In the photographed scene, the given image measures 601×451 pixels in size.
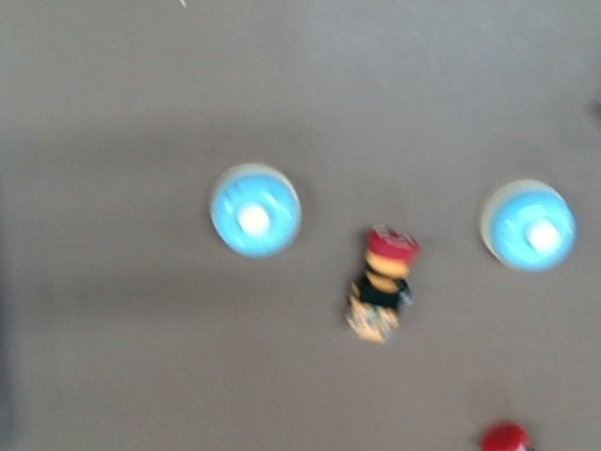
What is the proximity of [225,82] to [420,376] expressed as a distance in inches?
10.71

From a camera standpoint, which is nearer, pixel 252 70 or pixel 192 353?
pixel 252 70

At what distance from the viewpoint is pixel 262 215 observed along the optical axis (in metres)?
0.440

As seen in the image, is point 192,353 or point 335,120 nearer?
point 335,120

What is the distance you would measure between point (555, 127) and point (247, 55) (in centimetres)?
22.7

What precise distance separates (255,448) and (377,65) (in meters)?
0.317

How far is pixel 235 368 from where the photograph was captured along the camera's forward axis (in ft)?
1.669

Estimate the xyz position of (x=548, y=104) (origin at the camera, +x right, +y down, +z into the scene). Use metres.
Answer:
(0.178, -0.087, 0.463)

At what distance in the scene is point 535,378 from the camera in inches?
20.08

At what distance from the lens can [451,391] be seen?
0.513m

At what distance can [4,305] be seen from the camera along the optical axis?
0.497 m

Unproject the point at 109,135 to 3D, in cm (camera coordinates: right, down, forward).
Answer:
(-13.7, -6.4, 46.9)

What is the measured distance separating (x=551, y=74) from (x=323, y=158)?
0.173m

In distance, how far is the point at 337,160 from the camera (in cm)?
47.3

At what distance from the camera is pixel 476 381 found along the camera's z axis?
1.675 feet

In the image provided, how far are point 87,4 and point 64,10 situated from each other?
0.017m

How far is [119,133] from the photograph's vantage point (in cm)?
46.9

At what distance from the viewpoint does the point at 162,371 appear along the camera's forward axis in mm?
509

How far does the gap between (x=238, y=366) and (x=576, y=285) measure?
0.272m

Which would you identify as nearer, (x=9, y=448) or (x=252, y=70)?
(x=252, y=70)

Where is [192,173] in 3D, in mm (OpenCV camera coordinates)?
(-79, -37, 475)
